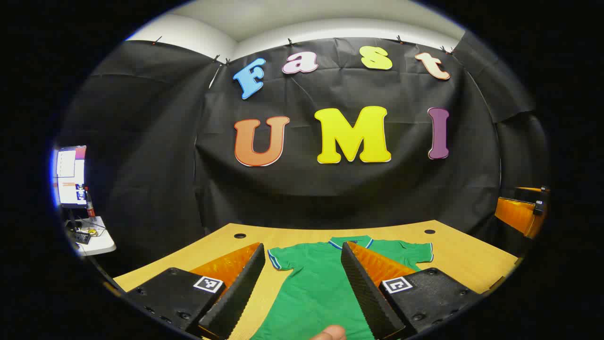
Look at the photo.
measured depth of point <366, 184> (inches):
23.7
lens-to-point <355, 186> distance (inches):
24.2
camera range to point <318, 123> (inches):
25.5
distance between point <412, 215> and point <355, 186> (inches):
14.6
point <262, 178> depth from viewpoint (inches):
27.2
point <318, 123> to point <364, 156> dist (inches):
10.2
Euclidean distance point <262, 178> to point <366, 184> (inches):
18.7
